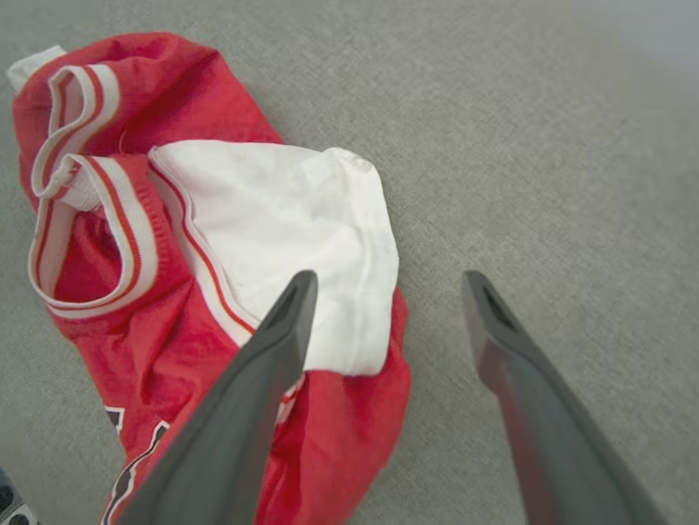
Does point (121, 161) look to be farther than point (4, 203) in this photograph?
No

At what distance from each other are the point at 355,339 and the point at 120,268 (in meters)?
0.12

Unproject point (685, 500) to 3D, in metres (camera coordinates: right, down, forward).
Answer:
(0.174, 0.125, 0.162)

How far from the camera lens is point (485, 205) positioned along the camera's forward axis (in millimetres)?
203

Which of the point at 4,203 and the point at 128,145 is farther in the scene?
the point at 4,203

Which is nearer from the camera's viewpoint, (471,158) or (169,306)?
(169,306)

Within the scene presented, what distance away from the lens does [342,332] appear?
157 millimetres

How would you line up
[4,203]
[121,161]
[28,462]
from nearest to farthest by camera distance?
[121,161] → [28,462] → [4,203]

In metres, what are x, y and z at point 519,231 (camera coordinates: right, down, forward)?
(0.099, -0.018, 0.199)

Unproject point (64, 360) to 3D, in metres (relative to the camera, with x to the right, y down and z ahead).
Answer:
(-0.161, 0.056, 0.211)

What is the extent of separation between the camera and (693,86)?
0.769ft

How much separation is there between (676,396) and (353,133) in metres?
0.24

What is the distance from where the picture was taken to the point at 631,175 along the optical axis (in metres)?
0.21

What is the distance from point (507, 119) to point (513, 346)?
0.632ft

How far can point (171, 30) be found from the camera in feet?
0.81

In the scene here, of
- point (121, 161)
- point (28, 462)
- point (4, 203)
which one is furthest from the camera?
point (4, 203)

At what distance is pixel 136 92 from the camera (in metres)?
0.18

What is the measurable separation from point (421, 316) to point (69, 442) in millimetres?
207

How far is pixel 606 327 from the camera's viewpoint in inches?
7.22

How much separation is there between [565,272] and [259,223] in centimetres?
17.1

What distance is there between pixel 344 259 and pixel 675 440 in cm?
20.0

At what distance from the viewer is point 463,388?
18.2cm

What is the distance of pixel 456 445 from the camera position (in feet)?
0.58
